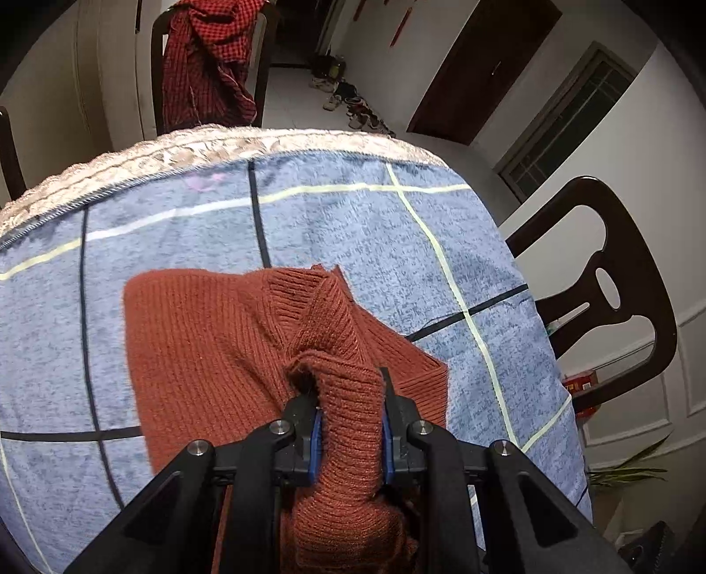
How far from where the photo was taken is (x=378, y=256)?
23.0 centimetres

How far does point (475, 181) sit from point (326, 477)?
2.423 metres

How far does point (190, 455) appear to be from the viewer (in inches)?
2.37

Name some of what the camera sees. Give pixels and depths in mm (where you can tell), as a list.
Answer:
- blue checked table cover (353, 239): 229 mm
- dark wooden chair (618, 309)
- red checked cloth (208, 58)
- rust-red ribbed knit garment (199, 345): 125 mm

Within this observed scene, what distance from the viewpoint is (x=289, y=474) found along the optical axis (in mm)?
64

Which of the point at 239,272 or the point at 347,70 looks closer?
the point at 239,272

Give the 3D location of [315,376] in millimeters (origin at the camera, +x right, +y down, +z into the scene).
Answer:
(-12, 26, 94)

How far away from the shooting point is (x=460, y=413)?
0.196 metres

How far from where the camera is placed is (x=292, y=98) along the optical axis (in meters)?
1.701

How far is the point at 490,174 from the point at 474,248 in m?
2.508

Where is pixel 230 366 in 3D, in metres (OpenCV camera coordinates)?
(-0.060, 0.032, 0.126)

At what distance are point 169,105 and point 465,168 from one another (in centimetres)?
223.3

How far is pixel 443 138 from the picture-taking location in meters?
2.108

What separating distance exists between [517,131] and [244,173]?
2.749 meters

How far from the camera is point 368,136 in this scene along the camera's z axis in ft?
1.075

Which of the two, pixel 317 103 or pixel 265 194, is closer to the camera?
pixel 265 194

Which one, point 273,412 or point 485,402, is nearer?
point 273,412

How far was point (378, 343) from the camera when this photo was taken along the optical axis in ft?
0.633
